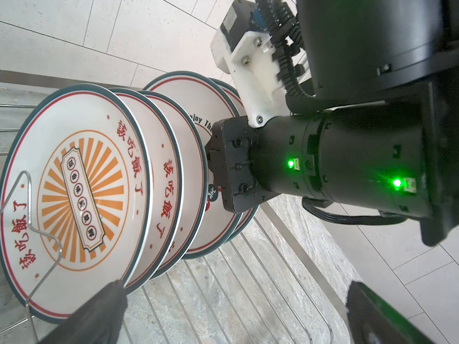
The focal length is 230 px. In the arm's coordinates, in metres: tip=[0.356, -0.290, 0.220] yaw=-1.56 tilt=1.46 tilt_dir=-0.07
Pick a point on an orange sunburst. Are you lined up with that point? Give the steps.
Orange sunburst: pixel (81, 191)
Going straight down, the gripper lands: below the image
Gap right in the image ≈ -0.088 m
Gap up in the image ≈ 0.107 m
Image right, in the arm's axes = (cos(yaw), sin(yaw)) = (cos(-1.56), sin(-1.56)) = (0.011, -1.000)
Image up, in the arm's axes = (-sin(yaw), cos(yaw)) = (1.000, 0.011)
Move = gap right × image right + gap up × image up = -0.088 × (0.011, -1.000) + 0.107 × (1.000, 0.011) = (0.106, 0.089) m
Target = tip + move = (0.356, -0.290) + (0.106, 0.089) = (0.462, -0.201) m
Distance to move = √(0.106² + 0.089²) = 0.138 m
Lined up (within 0.02 m)? 0.138 ≥ 0.02, so no
